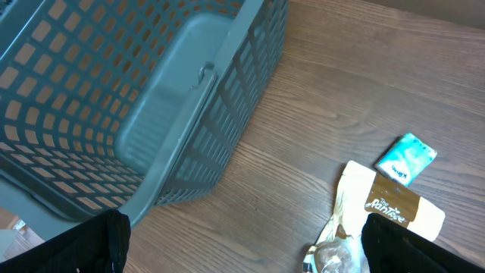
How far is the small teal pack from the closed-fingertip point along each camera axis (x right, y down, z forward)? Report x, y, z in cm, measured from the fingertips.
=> (25.9, -0.5, 28.1)
